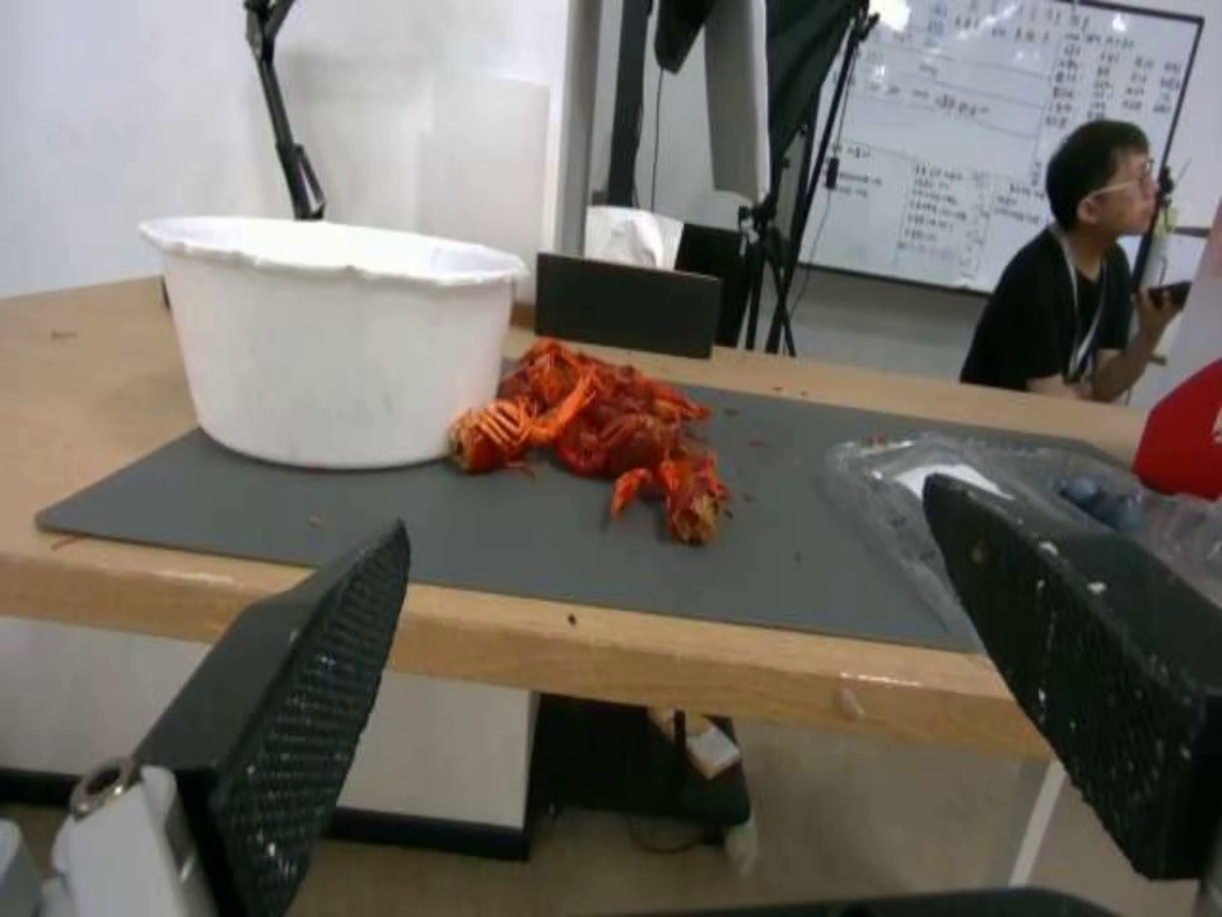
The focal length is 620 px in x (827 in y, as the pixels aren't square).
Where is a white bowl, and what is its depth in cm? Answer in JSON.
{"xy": [337, 341], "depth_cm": 32.6}
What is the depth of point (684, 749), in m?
1.267
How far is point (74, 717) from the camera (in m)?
1.070
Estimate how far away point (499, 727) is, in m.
1.058
